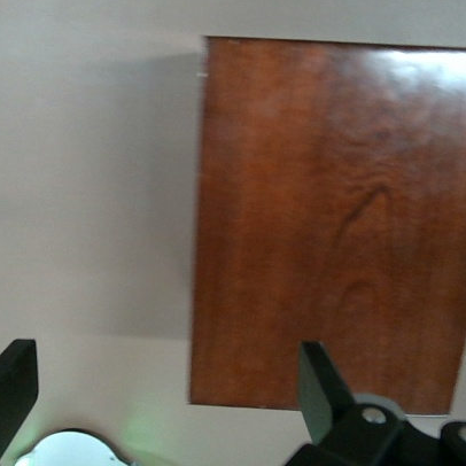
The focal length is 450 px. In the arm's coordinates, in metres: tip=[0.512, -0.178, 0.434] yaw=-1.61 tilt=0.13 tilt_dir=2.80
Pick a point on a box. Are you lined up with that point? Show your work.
Box: at (351, 219)
Spot straight below the gripper: (193, 210)
Gap right in the image ~ 0.137 m
Gap up in the image ~ -0.010 m
Image right, in the arm's axes = (cos(yaw), sin(yaw)) = (cos(-1.61), sin(-1.61)) = (-0.039, -0.999)
Image up, in the arm's axes = (-sin(yaw), cos(yaw)) = (0.999, -0.039)
Move = gap right * image right + gap up * image up = 0.137 * (-0.039, -0.999) + (-0.010) * (0.999, -0.039) = (-0.015, -0.136) m
Goal = tip + move = (0.512, -0.178) + (-0.015, -0.136) = (0.497, -0.314) m
Distance to move = sqrt((-0.015)**2 + (-0.136)**2) = 0.137 m
Lined up (within 0.02 m)? 0.137 >= 0.02, so no
